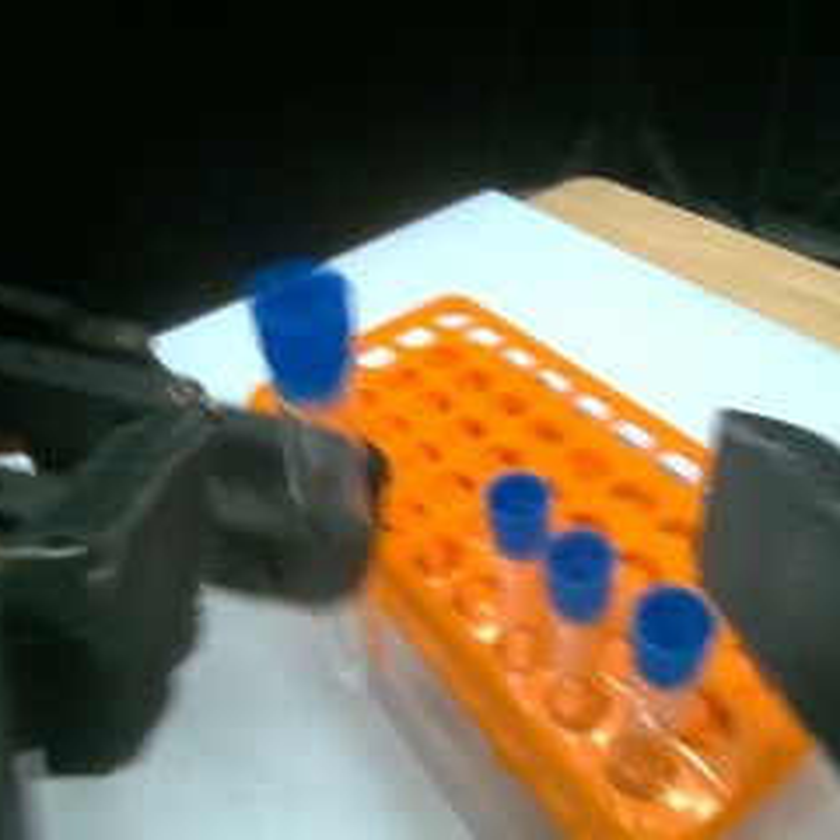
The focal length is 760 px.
### If the blue cap at (673, 631) swapped spots with whatever lies at the centre of the frame, would the blue cap at (673, 631) head right or left?
[A] left
[B] right
A

### Shifting my gaze from the blue-capped test tube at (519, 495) to the blue cap at (673, 631) in this shot, do my eyes move right or left?
[A] right
[B] left
A

### Were the photo printed and hung upside down on a wall, which of the blue-capped test tube or the blue cap at (673, 631) would be seen nearer the floor?
[A] the blue cap
[B] the blue-capped test tube
B

